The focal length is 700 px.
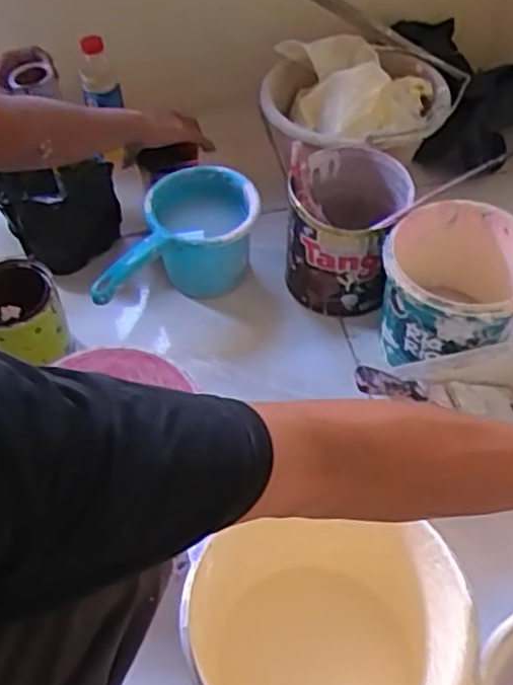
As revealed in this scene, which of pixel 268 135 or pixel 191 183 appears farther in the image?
pixel 268 135

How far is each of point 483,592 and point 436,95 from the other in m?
0.640

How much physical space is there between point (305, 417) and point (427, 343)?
0.413 metres

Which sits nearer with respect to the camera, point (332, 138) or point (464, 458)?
point (464, 458)

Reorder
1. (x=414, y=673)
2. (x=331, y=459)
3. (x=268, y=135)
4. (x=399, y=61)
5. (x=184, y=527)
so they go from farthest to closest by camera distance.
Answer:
1. (x=268, y=135)
2. (x=399, y=61)
3. (x=414, y=673)
4. (x=331, y=459)
5. (x=184, y=527)

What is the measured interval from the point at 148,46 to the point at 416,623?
887mm

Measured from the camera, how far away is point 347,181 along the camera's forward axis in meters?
0.929

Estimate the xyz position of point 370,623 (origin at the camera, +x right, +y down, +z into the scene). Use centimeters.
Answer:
(10.6, 26.2, 65.7)

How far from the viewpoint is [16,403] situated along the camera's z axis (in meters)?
0.292

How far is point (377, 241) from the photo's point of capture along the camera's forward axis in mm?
823

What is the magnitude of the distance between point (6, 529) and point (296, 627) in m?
0.462

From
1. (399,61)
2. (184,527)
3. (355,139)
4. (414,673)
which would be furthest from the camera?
(399,61)

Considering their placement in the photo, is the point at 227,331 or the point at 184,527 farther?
the point at 227,331

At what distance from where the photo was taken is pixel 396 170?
886 mm

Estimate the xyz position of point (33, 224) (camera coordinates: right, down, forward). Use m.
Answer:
(-0.299, -0.159, 0.926)

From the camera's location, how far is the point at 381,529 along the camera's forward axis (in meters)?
0.673

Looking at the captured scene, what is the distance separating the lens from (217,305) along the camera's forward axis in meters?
0.941

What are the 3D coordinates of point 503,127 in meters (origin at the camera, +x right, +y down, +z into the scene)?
(0.359, -0.314, 1.050)

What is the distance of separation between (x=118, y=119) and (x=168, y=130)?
3.57 inches

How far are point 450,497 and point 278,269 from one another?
0.656m

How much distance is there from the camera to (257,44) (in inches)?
40.34

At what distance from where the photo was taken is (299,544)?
27.03 inches

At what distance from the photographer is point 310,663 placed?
25.76 inches
